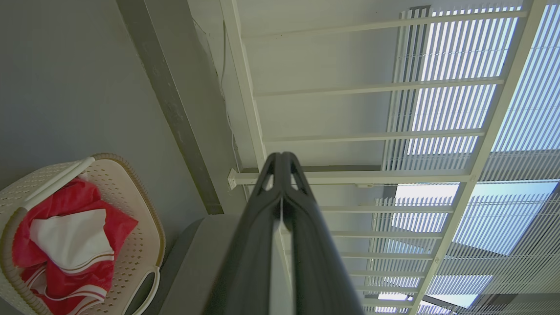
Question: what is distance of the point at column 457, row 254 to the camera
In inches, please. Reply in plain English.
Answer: The point at column 457, row 254 has a depth from the camera of 52.3 in.

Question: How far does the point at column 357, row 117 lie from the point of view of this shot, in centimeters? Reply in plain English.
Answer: The point at column 357, row 117 lies at roughly 104.9 cm from the camera.

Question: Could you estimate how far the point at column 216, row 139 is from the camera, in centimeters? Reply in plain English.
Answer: The camera is separated from the point at column 216, row 139 by 93.1 cm.

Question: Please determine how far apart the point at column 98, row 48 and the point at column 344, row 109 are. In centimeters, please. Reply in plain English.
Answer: Going straight from the point at column 98, row 48 to the point at column 344, row 109 covers 87.8 cm.

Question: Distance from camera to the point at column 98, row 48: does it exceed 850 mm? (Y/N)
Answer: N.

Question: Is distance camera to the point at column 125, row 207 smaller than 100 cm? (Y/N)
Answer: Y.

